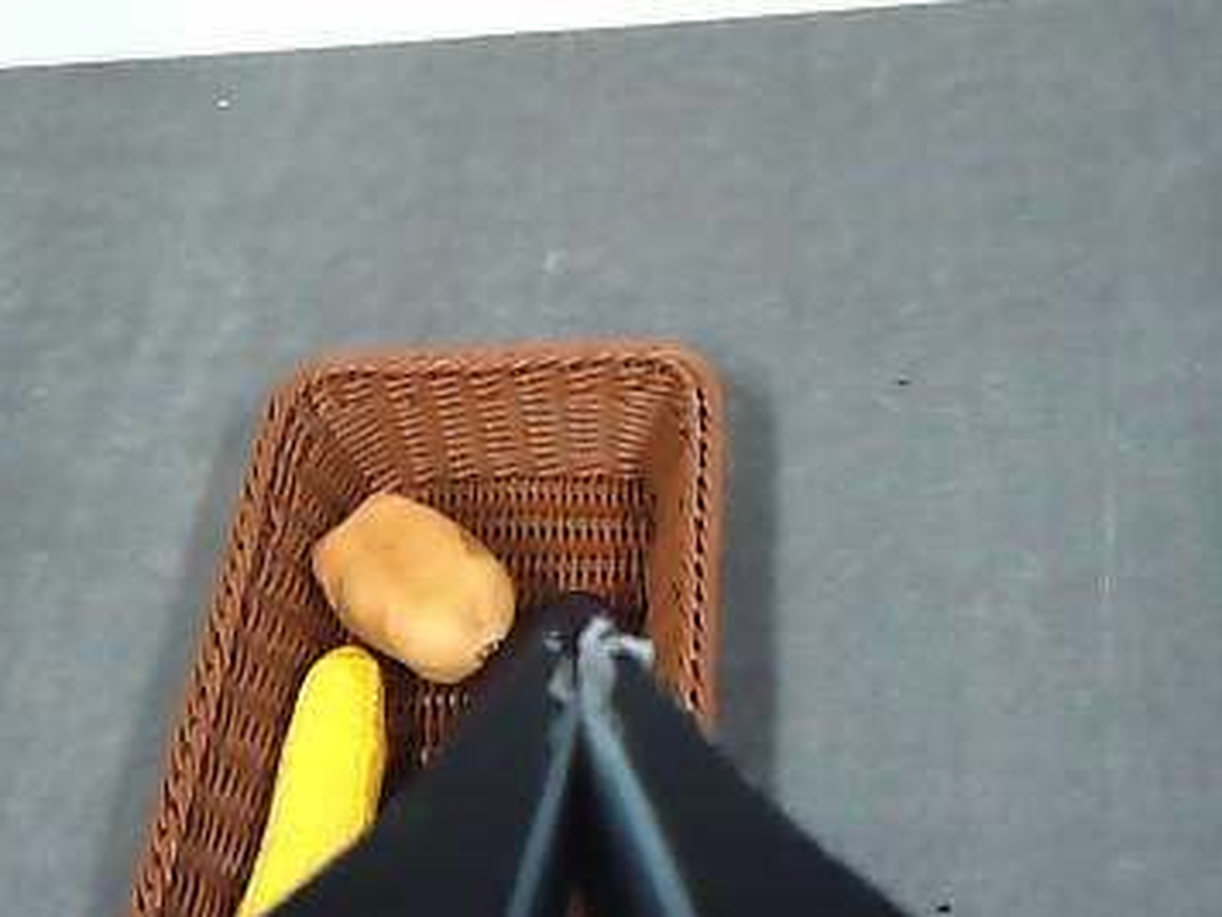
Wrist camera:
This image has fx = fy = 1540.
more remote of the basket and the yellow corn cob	the basket
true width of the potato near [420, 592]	0.078 m
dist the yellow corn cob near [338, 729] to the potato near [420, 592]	0.057 m
